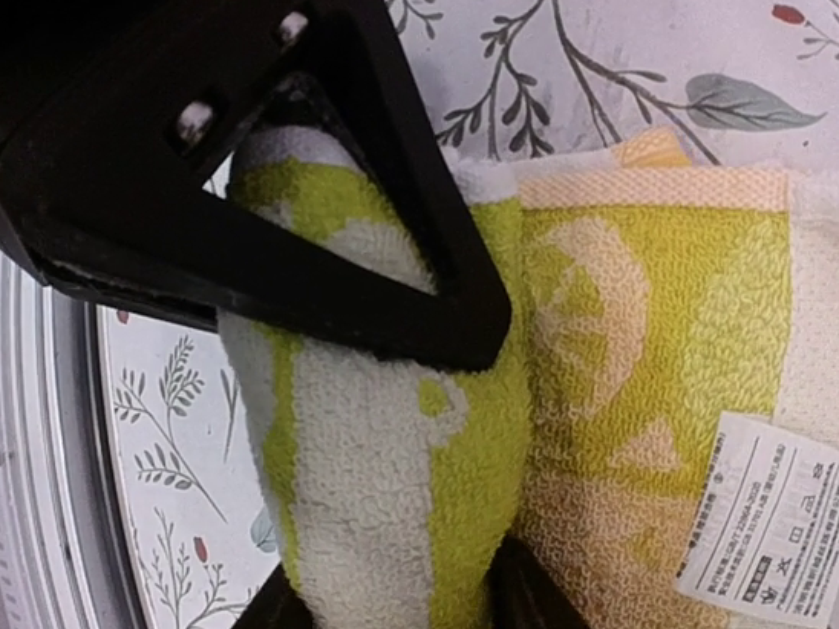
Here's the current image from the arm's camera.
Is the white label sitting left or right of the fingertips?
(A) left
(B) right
B
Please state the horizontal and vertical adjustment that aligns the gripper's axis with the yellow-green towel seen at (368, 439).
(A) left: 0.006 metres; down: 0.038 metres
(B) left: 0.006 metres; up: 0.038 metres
B
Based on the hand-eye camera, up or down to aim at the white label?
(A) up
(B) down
A
